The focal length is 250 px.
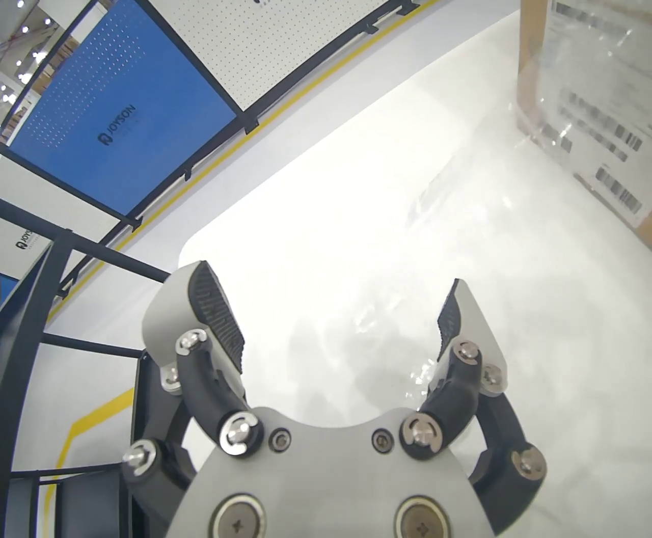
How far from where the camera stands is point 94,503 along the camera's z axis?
3.148ft

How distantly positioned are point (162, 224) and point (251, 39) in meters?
1.569

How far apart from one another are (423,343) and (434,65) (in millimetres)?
311

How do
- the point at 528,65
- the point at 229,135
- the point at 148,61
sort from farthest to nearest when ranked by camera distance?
the point at 229,135
the point at 148,61
the point at 528,65

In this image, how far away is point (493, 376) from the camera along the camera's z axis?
0.265ft

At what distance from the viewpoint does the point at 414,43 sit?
1.478 metres

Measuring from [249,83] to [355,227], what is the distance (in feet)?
7.202

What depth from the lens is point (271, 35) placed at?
1.613 m

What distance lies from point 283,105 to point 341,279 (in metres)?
2.203

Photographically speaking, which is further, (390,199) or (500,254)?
(390,199)

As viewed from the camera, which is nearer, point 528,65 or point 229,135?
point 528,65

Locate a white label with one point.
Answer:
(595, 133)

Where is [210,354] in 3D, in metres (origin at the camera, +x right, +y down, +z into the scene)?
(-0.038, 0.027, 0.074)

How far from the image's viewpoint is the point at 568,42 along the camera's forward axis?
113mm

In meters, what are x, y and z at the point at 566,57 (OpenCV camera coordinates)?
(0.135, -0.123, 0.120)

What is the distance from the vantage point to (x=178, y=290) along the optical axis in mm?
83

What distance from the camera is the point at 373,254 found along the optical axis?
20.7 centimetres

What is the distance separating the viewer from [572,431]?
0.359 ft
